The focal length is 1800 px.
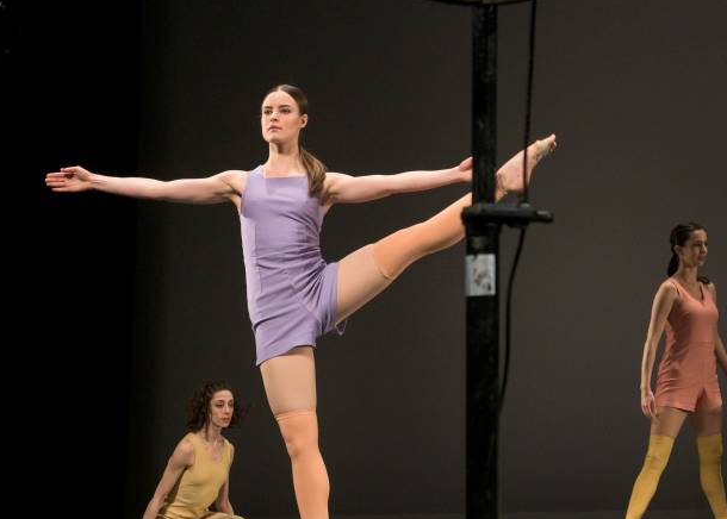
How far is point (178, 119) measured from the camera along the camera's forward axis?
32.7 ft

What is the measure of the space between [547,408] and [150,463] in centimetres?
219

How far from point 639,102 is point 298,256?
411 centimetres

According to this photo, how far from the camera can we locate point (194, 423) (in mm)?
8082

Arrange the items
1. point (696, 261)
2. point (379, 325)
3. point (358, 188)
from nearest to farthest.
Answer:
point (358, 188) → point (696, 261) → point (379, 325)

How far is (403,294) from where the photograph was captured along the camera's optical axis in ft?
31.9

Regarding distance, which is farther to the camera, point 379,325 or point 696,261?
point 379,325

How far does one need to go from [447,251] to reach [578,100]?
42.9 inches

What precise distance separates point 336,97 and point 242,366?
1.56m

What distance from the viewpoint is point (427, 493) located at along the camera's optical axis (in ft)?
31.5

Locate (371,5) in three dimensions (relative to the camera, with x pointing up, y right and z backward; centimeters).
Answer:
(139, 4, -984)

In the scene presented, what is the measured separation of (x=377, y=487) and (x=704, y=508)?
5.71 feet

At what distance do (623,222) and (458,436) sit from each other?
145cm

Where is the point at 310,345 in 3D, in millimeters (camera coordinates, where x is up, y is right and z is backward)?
(-283, -173, -5888)

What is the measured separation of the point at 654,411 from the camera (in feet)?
27.6

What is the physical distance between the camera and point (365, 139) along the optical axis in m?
9.80

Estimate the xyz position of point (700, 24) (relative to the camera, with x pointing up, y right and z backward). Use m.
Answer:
(1.25, 1.79, -9.54)

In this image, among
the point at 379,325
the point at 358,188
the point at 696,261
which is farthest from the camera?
the point at 379,325

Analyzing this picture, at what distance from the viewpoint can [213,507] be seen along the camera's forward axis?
8.31 m

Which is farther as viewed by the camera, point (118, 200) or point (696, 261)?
point (118, 200)

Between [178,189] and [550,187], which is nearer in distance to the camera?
[178,189]

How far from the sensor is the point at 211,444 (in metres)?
8.03

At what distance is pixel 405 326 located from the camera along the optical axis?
383 inches
